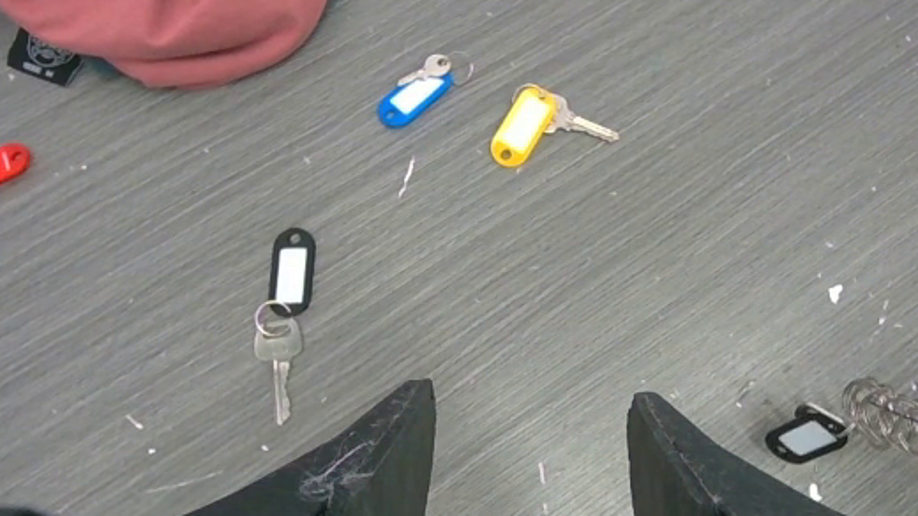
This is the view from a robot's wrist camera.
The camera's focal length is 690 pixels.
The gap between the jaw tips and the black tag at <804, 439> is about 22.5 cm.
